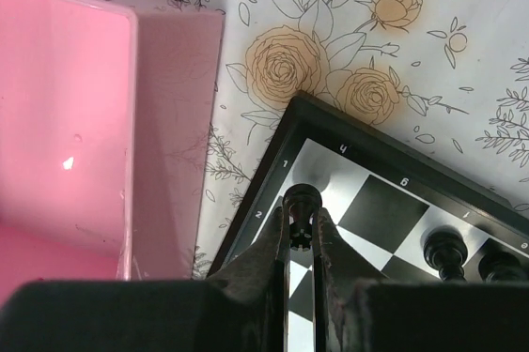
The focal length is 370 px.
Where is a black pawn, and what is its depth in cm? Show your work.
Location: (445, 251)
Edge pixels: (424, 256), (466, 256)
Size in the image = 466 - 424 = 42 px
Actual size ≈ 1.8 cm
Distance from the camera = focal length × actual size / size in the image = 370 × 1.8 / 42 = 15.9 cm
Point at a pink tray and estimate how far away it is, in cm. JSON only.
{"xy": [107, 78], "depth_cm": 18.4}
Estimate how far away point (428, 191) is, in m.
0.165
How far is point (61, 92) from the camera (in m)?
0.192
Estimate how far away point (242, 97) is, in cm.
18.0
